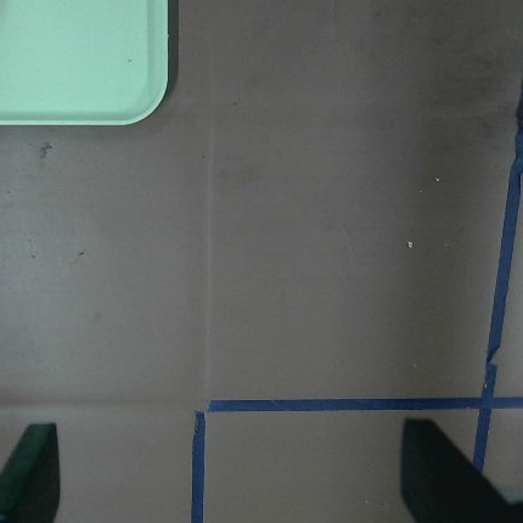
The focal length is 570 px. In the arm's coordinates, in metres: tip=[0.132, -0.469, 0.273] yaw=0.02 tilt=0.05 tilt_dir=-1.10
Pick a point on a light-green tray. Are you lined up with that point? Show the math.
Light-green tray: pixel (45, 33)
Where the gripper would land: (195, 257)
Offset right in the picture ≈ -0.100 m
Offset up in the picture ≈ 0.163 m
Picture right, in the arm's axes = (cos(yaw), sin(yaw)) = (cos(0.02), sin(0.02)) = (1.000, 0.020)
Picture up, in the arm's axes = (-sin(yaw), cos(yaw)) = (-0.020, 1.000)
Move = offset right × picture right + offset up × picture up = -0.100 × (1.000, 0.020) + 0.163 × (-0.020, 1.000) = (-0.103, 0.161) m
Goal = tip + move = (0.132, -0.469) + (-0.103, 0.161) = (0.029, -0.308) m
Distance to move = √((-0.103)² + 0.161²) = 0.191 m
Lined up (within 0.02 m)? 0.191 ≥ 0.02, so no
